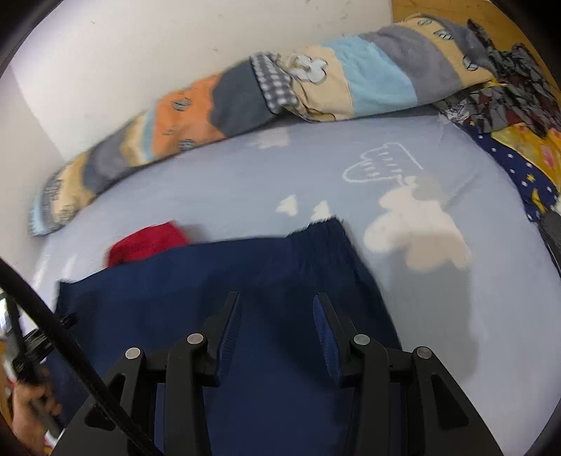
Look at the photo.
Prompt: closer to camera: the spot at pixel [183, 214] or the spot at pixel [162, 321]? Answer in a sentence.
Response: That would be the spot at pixel [162, 321].

Prompt: What depth would a depth sensor at the camera report for the spot at pixel [184, 350]? Roughly is fine. Tell me briefly.
Response: Around 3 inches.

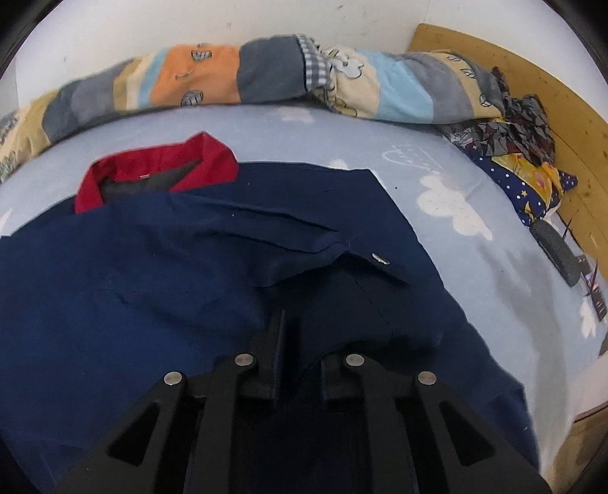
Prompt: closer to camera: the navy jacket seen at [160, 274] or the red collar seen at [152, 167]? Answer in a sentence.
Response: That would be the navy jacket.

Prompt: What depth would a depth sensor at the camera report for the light blue bed sheet seen at [475, 266]? Roughly is fine. Tell me briefly.
Response: Around 7 inches.

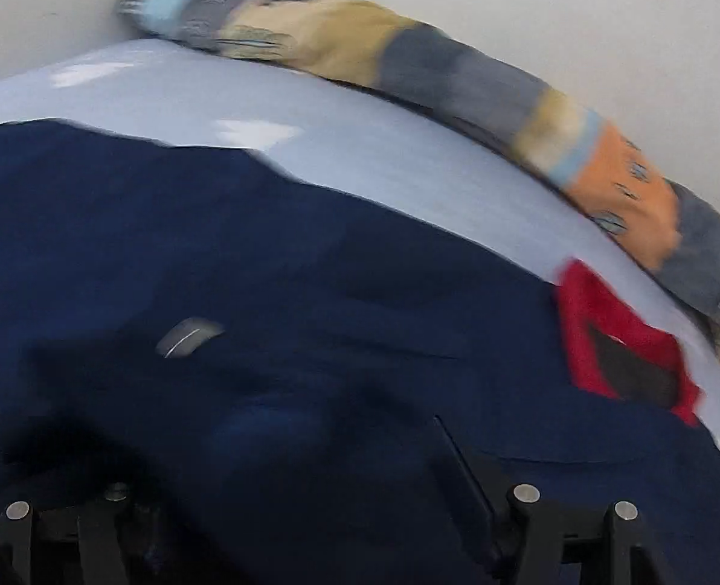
Prompt: closer to camera: the spot at pixel [374, 575] or the shirt seen at [267, 297]? Answer in a sentence.
Response: That would be the spot at pixel [374, 575].

Prompt: What depth would a depth sensor at the camera report for the red collar seen at [623, 339]? Roughly is fine. Tell me briefly.
Response: Around 10 inches.

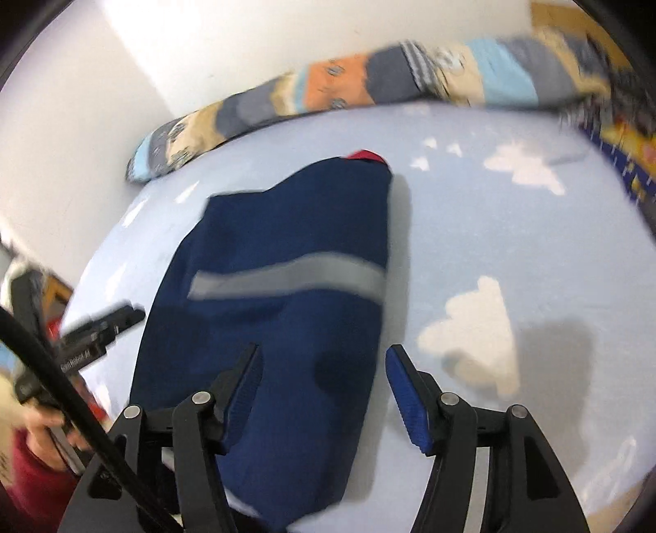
Prompt: closer to camera: the spot at pixel [295, 422] or the rolled patchwork quilt seen at [369, 78]? Answer in a sentence.
Response: That would be the spot at pixel [295, 422].

Prompt: What depth would a depth sensor at the camera report for the spot at pixel [121, 177]? Roughly is fine. Tell me briefly.
Response: Around 31 inches.

